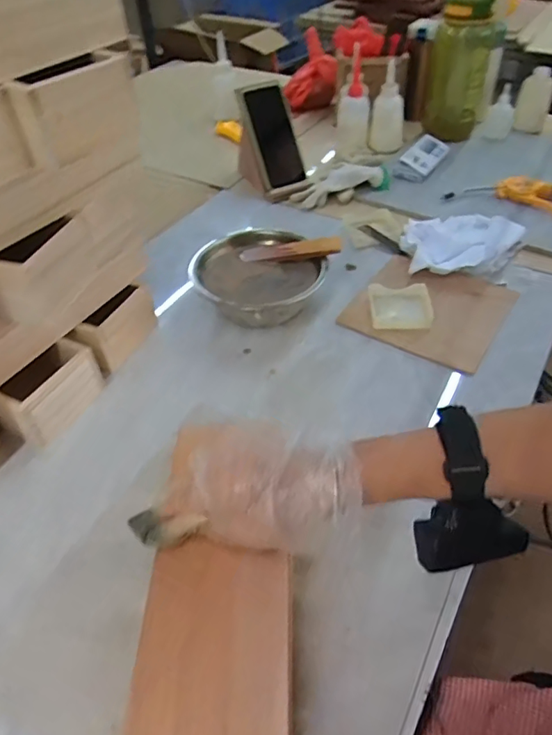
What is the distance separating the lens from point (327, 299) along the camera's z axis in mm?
722

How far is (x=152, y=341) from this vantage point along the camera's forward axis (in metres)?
0.63

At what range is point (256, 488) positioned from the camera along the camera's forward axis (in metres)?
0.34

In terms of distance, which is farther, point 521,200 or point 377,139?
point 377,139

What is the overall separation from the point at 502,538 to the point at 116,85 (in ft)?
1.56

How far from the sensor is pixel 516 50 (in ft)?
5.70

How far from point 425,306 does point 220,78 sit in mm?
785

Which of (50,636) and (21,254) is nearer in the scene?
(50,636)

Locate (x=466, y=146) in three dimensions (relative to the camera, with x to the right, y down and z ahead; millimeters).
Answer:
(379, -442, 1030)

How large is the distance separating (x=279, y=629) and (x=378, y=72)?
1030 mm

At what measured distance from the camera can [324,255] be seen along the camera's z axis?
0.68 metres

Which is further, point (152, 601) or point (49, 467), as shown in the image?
point (49, 467)

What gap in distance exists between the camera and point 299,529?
0.34m

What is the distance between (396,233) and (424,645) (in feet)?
1.96

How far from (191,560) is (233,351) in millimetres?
318

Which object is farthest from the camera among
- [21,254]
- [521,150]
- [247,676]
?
[521,150]

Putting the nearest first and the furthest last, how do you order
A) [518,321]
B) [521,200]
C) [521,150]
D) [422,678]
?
[422,678] < [518,321] < [521,200] < [521,150]

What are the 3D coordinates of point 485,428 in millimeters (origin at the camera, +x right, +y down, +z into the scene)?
(142, 42, 351)

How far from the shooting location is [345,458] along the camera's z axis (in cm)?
34.6

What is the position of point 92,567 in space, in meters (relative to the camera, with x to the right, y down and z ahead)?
(-0.158, 0.172, 0.445)

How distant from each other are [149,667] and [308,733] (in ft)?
0.39

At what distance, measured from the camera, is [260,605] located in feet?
1.18

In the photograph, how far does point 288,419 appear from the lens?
1.899 feet
